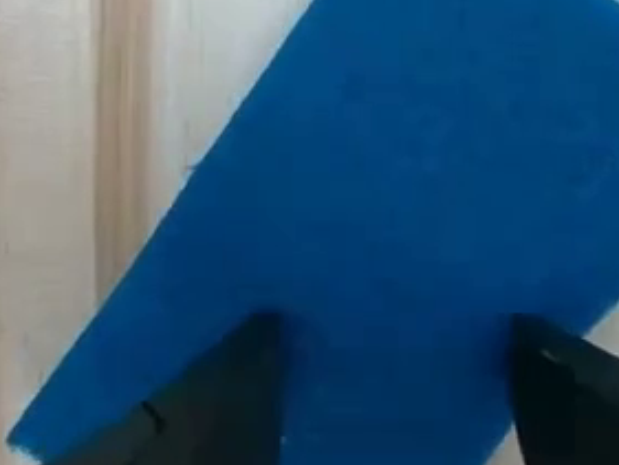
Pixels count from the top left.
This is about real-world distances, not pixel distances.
How far is the point at x=139, y=307 to the point at x=199, y=58? A rough figure will do. Say it as you would aloud.
Four centimetres.
Where along the depth axis is the point at x=199, y=58, counting from the camera? A rough figure will do. Say it as you would aloud.
Eleven centimetres.
how far apart the point at x=9, y=45 and the point at x=397, y=303
A rough figure will do. Say it as you would aloud.
Seven centimetres.
If I'm looking through this camera, how far away is the point at x=139, y=307? A rough figure will do. Say it as you would aloud.
Eleven centimetres.
i need the depth for the point at x=98, y=241
A rough figure will do. Say it as you would aloud.
Twelve centimetres.
Could you estimate how far the point at x=397, y=303 is from the camera? A rough figure will do. Say it as you would aloud.
Eleven centimetres.
